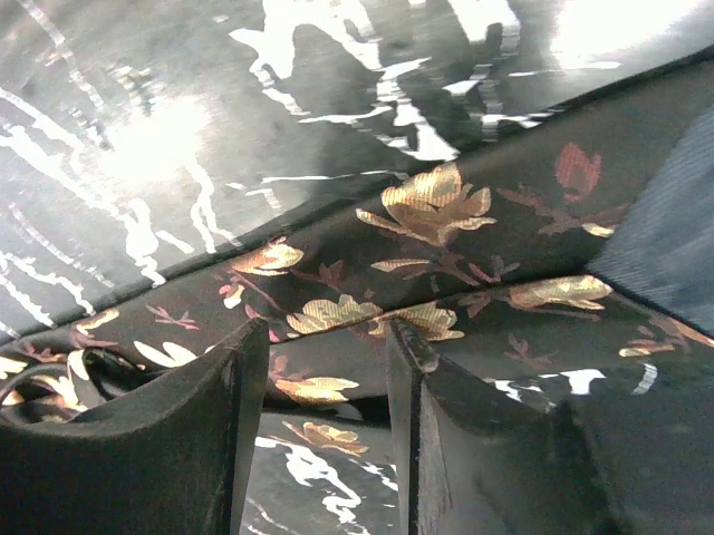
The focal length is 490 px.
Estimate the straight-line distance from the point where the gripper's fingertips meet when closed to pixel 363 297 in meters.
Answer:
0.02

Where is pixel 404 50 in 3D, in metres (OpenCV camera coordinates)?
(0.010, -0.047, 0.106)

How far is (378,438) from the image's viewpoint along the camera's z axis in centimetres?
19.0

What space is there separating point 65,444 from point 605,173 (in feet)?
0.37

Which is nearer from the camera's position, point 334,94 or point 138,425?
point 138,425

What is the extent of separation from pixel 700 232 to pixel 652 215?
12 mm

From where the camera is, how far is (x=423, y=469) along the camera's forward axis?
0.08 m

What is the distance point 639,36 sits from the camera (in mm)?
95

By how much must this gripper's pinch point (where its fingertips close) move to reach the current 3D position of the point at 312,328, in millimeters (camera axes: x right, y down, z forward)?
(-5, 1, 12)

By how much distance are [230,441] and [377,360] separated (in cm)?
7.1

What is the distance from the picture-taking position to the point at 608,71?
100mm

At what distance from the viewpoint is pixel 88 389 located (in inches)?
7.68

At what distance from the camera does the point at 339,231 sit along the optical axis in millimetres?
136

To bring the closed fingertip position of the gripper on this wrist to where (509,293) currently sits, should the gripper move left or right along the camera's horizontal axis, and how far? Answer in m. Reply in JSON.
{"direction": "right", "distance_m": 0.052}

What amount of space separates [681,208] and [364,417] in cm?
12.5

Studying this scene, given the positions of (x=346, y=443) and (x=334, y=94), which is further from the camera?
(x=346, y=443)

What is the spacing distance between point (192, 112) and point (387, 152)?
0.05 metres

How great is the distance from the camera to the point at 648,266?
4.80 inches

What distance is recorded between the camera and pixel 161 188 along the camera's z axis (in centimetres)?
14.2

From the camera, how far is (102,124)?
13.3 centimetres

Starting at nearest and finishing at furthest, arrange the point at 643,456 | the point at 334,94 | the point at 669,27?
the point at 643,456
the point at 669,27
the point at 334,94

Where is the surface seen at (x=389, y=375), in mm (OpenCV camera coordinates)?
(9, 29, 132)

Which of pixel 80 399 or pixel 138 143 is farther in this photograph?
pixel 80 399

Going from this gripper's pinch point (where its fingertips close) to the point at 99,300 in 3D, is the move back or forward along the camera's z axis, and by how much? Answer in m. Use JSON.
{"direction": "forward", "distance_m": 0.029}

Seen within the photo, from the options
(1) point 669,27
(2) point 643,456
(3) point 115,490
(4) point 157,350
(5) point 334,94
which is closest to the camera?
(2) point 643,456

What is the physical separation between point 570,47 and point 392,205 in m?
0.05

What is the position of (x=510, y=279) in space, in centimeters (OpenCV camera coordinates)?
(4.2, 0.3, 13.4)
